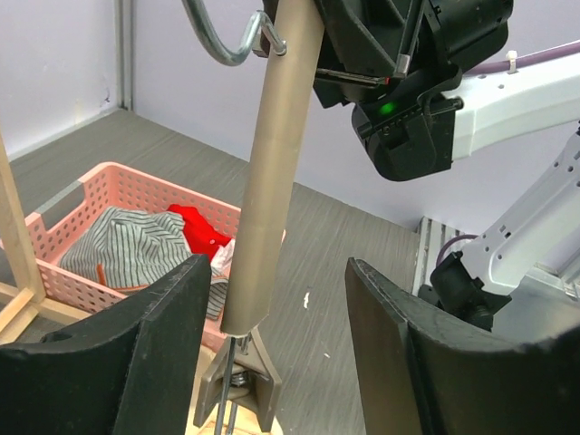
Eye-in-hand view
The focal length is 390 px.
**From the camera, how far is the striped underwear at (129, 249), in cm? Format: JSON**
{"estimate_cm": 42.8}

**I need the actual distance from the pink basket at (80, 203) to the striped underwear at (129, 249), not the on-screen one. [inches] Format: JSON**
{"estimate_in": 7.0}

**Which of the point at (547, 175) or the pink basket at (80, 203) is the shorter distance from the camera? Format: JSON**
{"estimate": "point at (547, 175)"}

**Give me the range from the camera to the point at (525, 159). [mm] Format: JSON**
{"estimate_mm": 701}

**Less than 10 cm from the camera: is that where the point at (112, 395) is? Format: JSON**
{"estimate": true}

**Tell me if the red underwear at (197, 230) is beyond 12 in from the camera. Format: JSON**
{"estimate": true}

